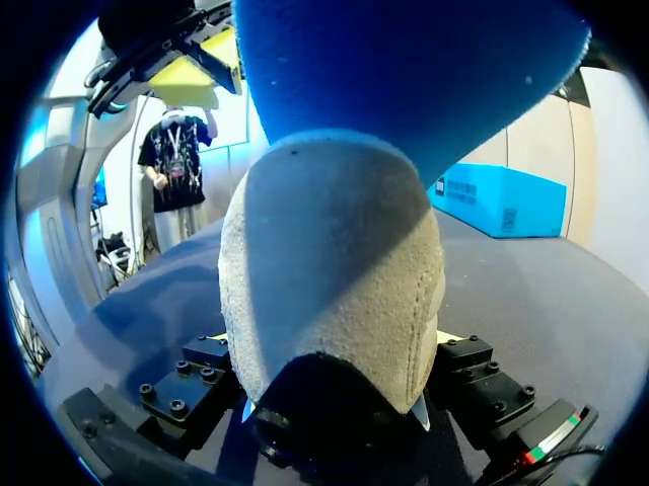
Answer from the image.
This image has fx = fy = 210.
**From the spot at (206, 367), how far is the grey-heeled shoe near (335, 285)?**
About 2.6 in

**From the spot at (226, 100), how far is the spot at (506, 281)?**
About 87.4 in

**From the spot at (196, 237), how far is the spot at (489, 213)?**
About 24.4 in

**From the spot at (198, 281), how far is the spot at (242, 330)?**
About 8.7 in

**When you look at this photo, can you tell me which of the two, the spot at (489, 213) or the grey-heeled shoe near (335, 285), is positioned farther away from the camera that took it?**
The spot at (489, 213)

